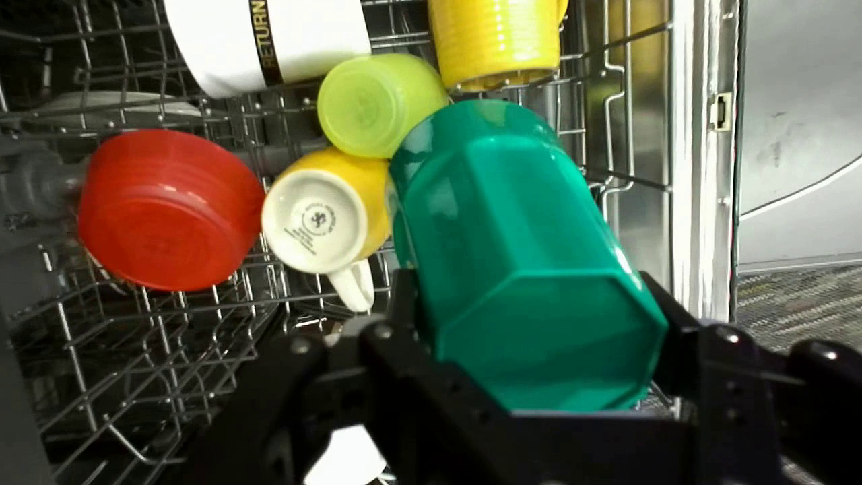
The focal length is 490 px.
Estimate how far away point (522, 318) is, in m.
0.13
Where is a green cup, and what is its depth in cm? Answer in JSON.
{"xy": [546, 320], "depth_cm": 12.9}
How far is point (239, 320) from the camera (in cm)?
45.8
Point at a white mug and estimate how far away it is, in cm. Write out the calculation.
Location: (256, 44)
Edges: (180, 48), (370, 48)
Size in the image = 370 − 180 = 190 px
Actual size ≈ 12.0 cm
Distance = focal length × actual size ÷ size in the image = 490 × 12.0 ÷ 190 = 30.9 cm
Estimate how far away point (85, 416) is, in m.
0.41
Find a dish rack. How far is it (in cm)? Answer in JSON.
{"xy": [126, 354], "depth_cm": 43.3}
